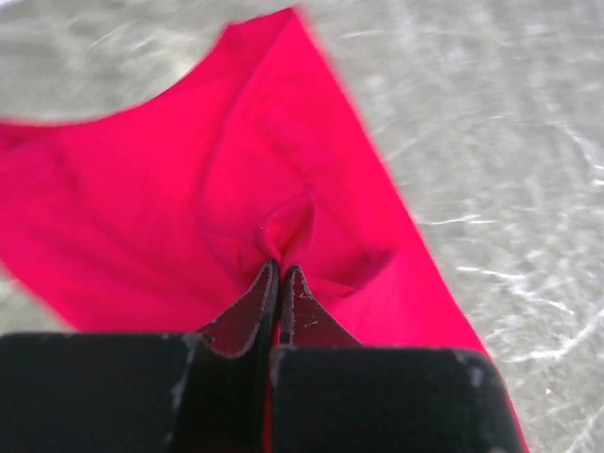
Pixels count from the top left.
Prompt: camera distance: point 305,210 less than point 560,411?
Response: Yes.

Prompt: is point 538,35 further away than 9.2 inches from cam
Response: Yes.

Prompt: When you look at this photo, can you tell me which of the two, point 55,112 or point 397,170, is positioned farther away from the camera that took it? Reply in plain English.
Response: Point 397,170, by depth.

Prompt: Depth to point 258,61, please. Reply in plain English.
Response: I'd say 9.8 inches.

